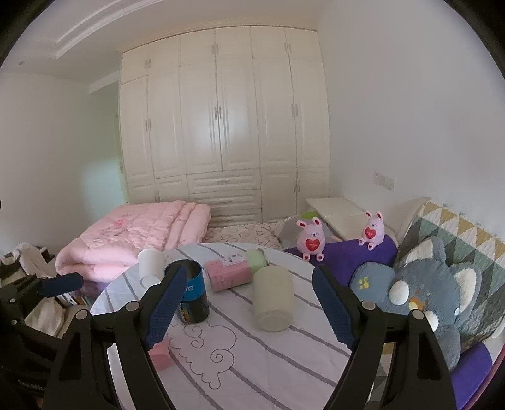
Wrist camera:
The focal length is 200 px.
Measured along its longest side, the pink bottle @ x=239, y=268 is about 5in.
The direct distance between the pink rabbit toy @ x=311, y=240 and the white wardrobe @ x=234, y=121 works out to 62in.
